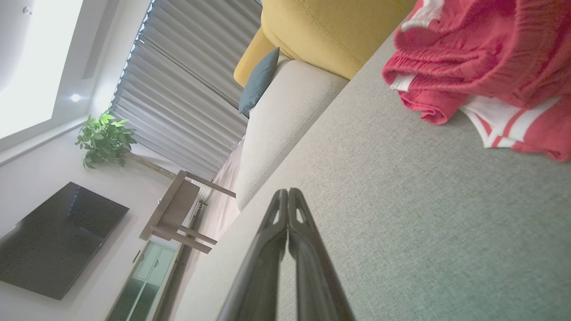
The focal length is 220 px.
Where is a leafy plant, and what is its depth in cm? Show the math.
Location: (105, 138)
Edge pixels: (91, 168), (116, 121)
Span in pixels = √((116 - 91)² + (168 - 121)²) = 53 px
Physical span ≈ 73.7 cm
Distance = focal length · physical span / span in pixels = 220 · 73.7 / 53 = 305.9 cm
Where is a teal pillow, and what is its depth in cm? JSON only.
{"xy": [264, 69], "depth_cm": 165.4}
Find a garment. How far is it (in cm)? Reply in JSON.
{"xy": [453, 58], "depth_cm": 13.4}
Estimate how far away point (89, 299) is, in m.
1.94
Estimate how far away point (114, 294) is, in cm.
210.2
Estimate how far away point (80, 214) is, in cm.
233.7
